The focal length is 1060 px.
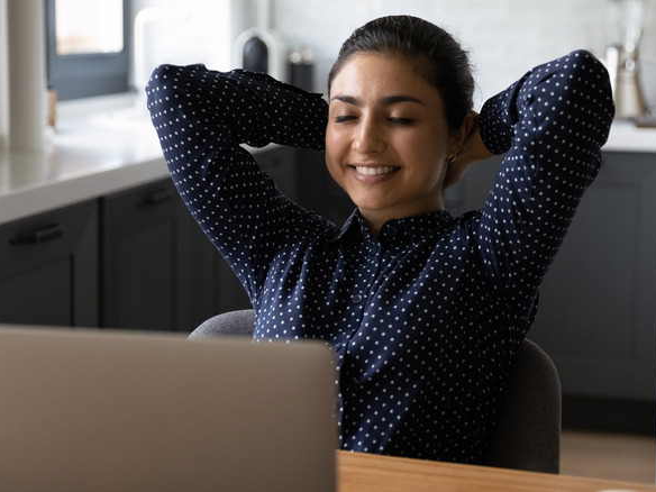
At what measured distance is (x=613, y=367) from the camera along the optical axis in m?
3.19

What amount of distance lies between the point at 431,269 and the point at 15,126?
5.70 ft

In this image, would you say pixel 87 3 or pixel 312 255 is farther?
pixel 87 3

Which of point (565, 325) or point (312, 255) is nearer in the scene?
point (312, 255)

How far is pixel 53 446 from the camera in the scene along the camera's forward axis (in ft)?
2.22

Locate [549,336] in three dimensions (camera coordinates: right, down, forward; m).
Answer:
(0.68, 0.28, 3.25)

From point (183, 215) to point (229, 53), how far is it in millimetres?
1139

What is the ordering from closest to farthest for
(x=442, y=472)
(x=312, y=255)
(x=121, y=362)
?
1. (x=121, y=362)
2. (x=442, y=472)
3. (x=312, y=255)

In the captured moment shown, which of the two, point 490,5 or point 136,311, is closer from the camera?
point 136,311

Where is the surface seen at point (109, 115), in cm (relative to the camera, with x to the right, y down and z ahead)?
(-71, -43, 348)

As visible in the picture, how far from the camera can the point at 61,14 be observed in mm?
3416

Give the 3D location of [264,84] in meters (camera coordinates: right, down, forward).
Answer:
(-0.09, -0.24, 1.57)

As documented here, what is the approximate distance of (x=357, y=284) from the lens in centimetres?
135

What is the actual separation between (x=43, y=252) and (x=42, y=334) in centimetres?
161

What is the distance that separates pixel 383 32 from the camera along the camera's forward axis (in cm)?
139

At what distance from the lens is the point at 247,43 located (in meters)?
3.68

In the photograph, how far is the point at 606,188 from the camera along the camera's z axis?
122 inches

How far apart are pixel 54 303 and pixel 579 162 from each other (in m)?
1.38

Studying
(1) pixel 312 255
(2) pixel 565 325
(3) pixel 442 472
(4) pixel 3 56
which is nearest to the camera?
(3) pixel 442 472

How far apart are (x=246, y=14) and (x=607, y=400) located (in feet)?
6.30

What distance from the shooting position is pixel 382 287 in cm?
131

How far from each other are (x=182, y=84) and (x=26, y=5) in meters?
1.33

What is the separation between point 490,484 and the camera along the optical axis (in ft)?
3.08
